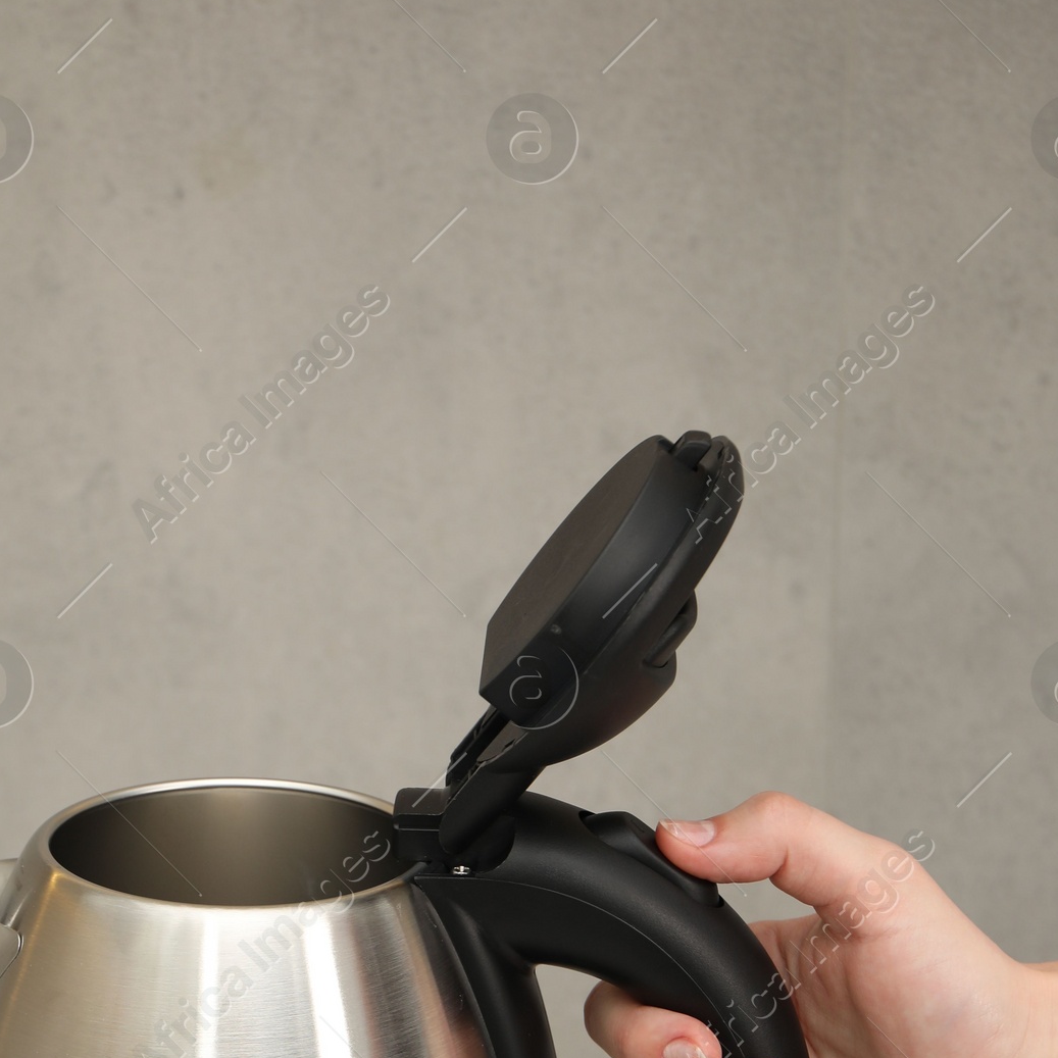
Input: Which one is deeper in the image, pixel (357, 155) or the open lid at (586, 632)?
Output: pixel (357, 155)
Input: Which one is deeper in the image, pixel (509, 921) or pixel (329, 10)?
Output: pixel (329, 10)
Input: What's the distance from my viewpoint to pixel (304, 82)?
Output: 1.03 m
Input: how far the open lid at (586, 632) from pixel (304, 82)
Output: 0.44 m
